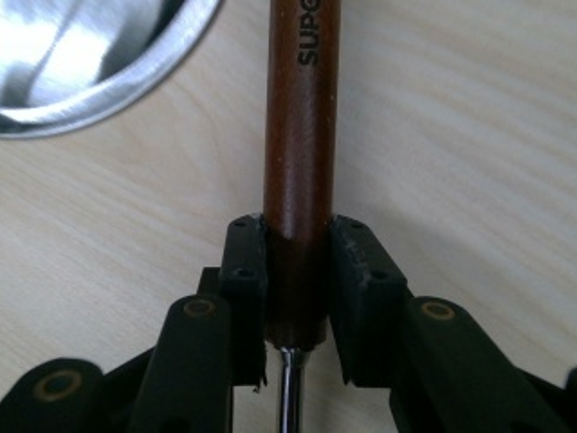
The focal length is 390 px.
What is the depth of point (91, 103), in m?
0.13
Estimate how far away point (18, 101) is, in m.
0.13
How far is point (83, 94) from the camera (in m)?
0.13
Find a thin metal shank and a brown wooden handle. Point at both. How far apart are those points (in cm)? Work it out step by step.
Thin metal shank: at (289, 390), depth: about 8.8 cm
Brown wooden handle: at (302, 172), depth: about 8.6 cm
Difference across the image: about 4.9 cm
Depth difference = 8.8 - 8.6 = 0.2 cm
Total distance = sqrt(difference across the image^2 + depth difference^2) = sqrt(4.9^2 + 0.2^2) = 4.9 cm
